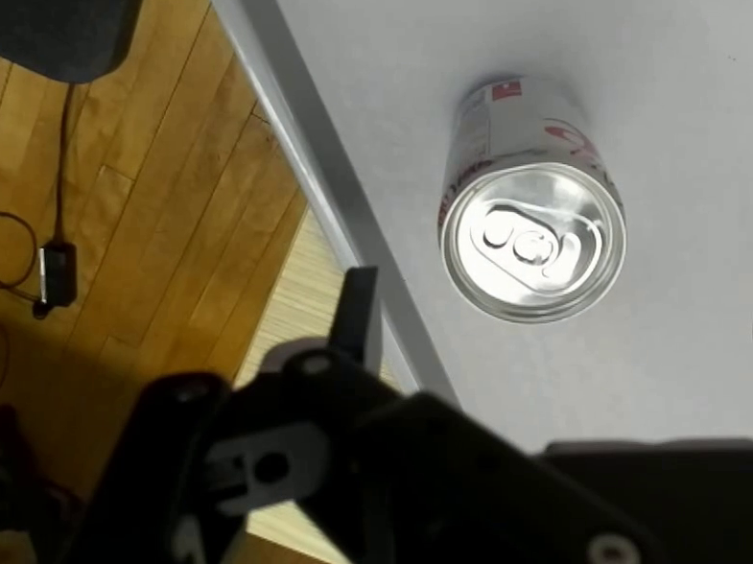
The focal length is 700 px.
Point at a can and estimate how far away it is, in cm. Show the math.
Pixel: (531, 230)
Opposite edges: (439, 210), (617, 190)
Span in pixels = √((617 − 439)² + (210 − 190)²) = 179 px
Real span ≈ 5.1 cm
Depth = focal length × real span / span in pixels = 700 × 5.1 / 179 = 19.9 cm
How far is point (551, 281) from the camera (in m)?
0.21
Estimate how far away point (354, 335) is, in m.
0.13
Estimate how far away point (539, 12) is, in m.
0.28
